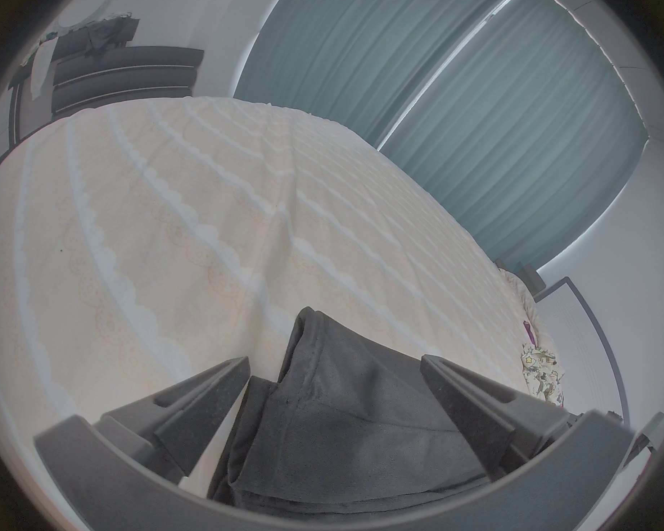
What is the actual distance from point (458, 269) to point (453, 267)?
0.100ft

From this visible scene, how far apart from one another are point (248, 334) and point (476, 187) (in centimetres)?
166.1

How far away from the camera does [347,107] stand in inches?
45.63

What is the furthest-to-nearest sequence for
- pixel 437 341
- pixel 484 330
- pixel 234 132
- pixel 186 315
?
pixel 484 330
pixel 234 132
pixel 437 341
pixel 186 315

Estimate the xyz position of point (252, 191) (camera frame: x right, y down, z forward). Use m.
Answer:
(-0.090, -0.083, 0.194)

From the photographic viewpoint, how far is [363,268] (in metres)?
0.217

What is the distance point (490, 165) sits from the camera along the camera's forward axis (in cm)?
99.9

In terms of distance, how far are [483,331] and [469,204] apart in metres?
1.332

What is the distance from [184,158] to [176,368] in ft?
0.759

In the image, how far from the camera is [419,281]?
0.274 m

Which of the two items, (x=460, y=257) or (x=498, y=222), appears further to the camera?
(x=498, y=222)

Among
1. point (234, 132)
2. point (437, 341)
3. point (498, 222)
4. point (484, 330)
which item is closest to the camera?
point (437, 341)

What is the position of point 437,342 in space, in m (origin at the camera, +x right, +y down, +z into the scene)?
(0.135, 0.099, 0.209)

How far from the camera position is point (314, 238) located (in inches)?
8.01

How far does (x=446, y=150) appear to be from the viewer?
3.573 ft

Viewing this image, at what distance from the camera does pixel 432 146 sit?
110.8cm

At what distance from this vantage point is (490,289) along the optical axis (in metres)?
0.550

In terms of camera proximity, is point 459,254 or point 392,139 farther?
point 392,139

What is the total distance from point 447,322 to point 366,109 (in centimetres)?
152.5

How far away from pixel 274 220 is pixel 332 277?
8.0 centimetres

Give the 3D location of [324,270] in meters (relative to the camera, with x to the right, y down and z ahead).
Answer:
(-0.008, 0.005, 0.182)

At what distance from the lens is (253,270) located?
5.55 inches

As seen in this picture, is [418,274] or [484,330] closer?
[418,274]
